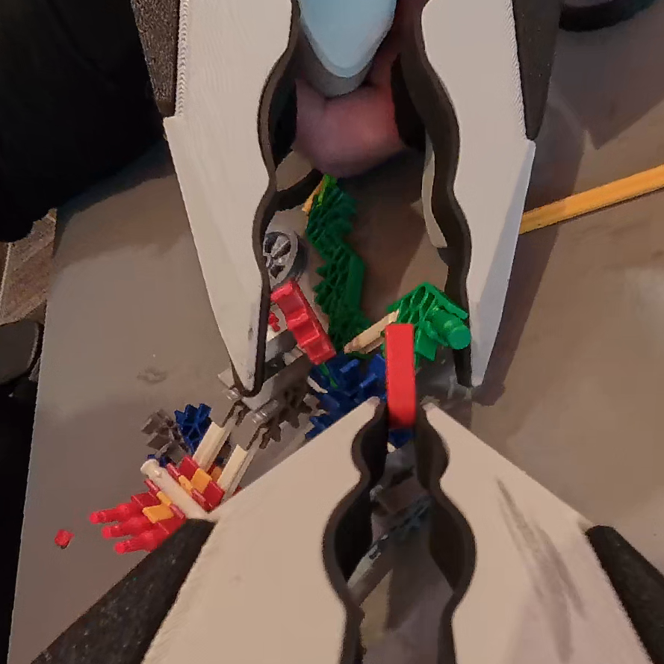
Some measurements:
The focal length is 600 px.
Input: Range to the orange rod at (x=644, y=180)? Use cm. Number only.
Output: 18
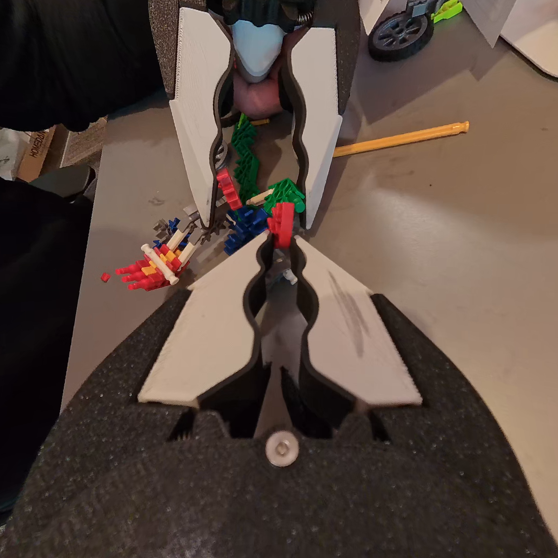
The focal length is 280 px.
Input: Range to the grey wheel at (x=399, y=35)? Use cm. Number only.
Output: 20
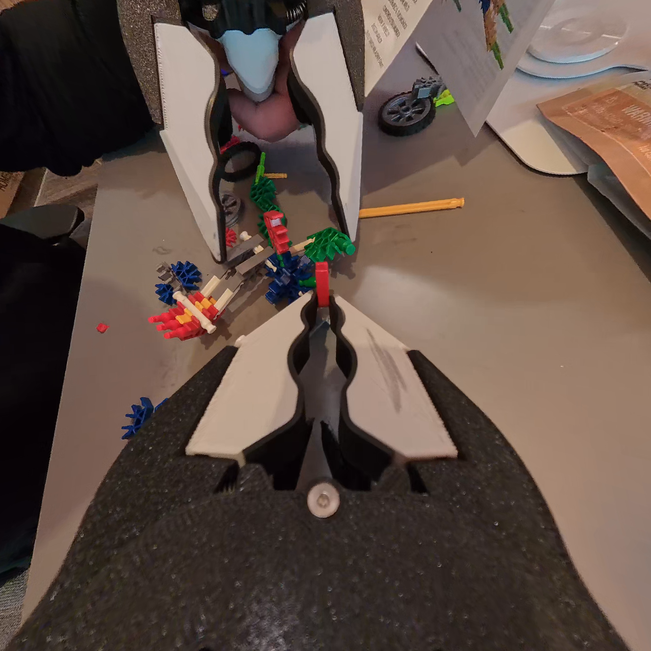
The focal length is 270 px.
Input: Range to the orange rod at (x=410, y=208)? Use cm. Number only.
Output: 19
